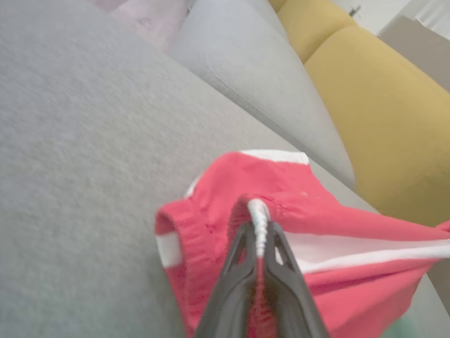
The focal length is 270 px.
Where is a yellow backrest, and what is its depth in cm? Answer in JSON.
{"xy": [427, 153], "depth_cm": 71.6}
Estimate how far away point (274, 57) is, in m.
0.83
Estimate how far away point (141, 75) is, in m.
0.25
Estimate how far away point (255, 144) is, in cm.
33.2
